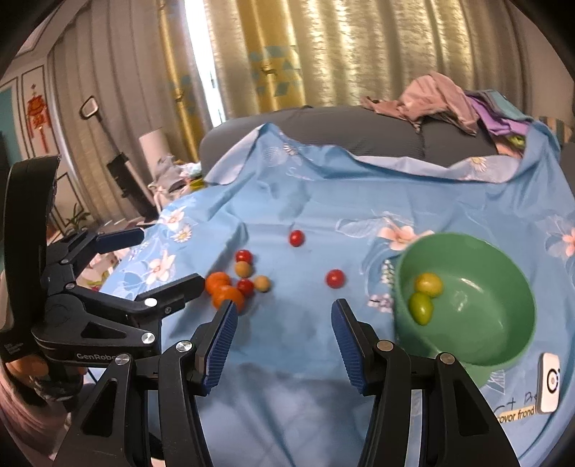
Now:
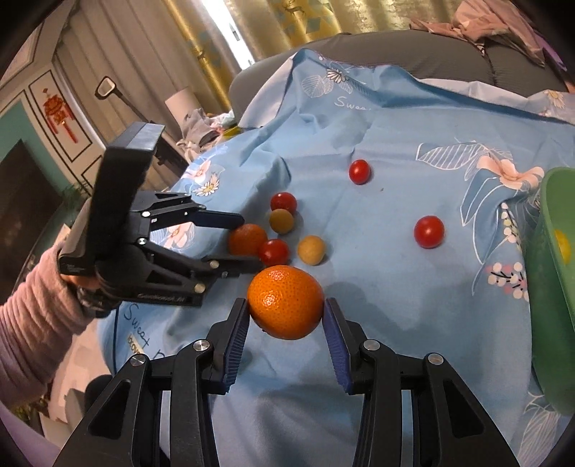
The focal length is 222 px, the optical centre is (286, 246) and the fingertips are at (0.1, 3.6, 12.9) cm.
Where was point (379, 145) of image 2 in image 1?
[312, 219]
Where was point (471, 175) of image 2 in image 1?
[372, 241]
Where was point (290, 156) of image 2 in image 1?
[248, 222]
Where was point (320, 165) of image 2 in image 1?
[269, 231]
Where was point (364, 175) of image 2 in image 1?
[299, 240]
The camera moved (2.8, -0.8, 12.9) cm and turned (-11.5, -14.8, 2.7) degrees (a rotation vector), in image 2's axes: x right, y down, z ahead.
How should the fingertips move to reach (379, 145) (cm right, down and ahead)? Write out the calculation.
In image 1: (312, 219)
Lens distortion: too large to triangulate
Estimated depth ≈ 24.8 cm
Right of the camera ≈ 12.1 cm
Down from the camera ≈ -13.2 cm
From the fingertips = (right, down, depth) - fingertips = (12.1, -13.2, 24.8) - (0.1, 3.6, 12.9) = (12.0, -16.8, 11.9) cm
Is that point where the fingertips would close? no
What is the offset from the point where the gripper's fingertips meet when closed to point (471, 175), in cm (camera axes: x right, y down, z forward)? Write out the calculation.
In image 1: (372, 241)
Lens distortion: too large to triangulate
Estimated depth ≈ 16.9 cm
Right of the camera ≈ 20.1 cm
Down from the camera ≈ -7.7 cm
From the fingertips = (right, down, depth) - fingertips = (20.1, -7.7, 16.9) - (0.1, 3.6, 12.9) = (20.0, -11.3, 4.0) cm
Is that point where the fingertips would close? no
